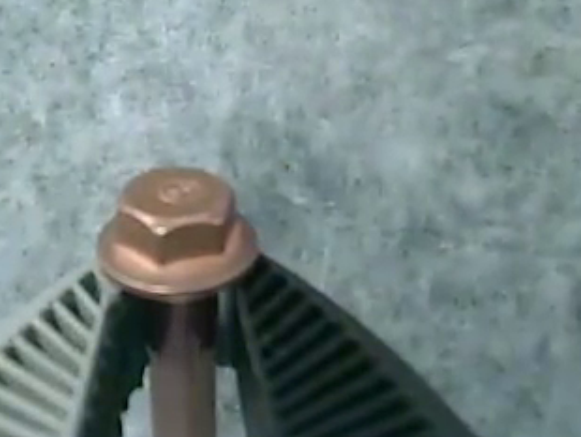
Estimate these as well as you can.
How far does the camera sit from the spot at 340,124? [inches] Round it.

6 inches.

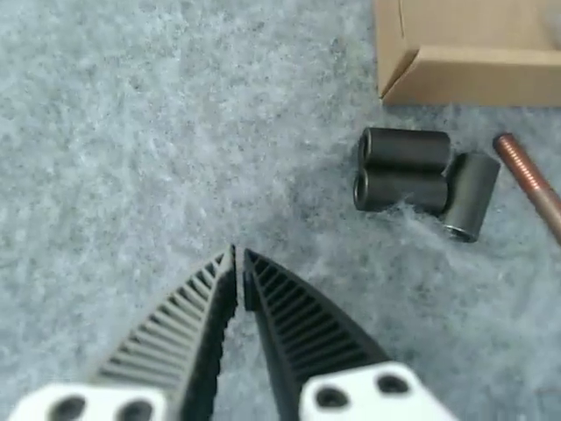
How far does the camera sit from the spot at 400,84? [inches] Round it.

6 inches.

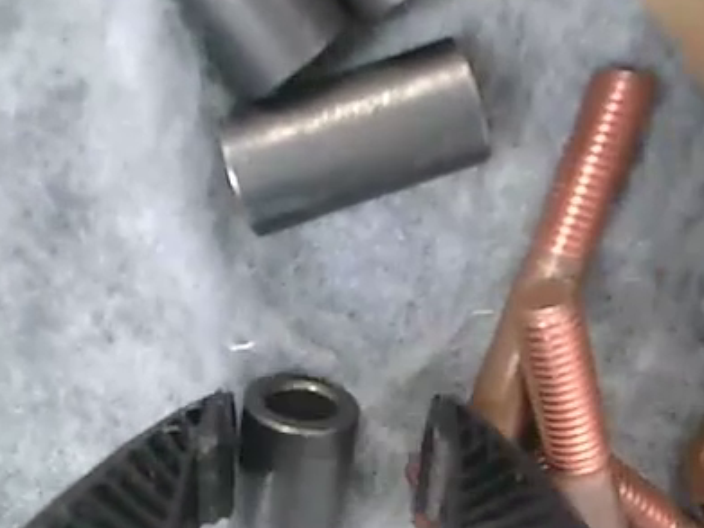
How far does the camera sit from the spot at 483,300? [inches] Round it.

5 inches.

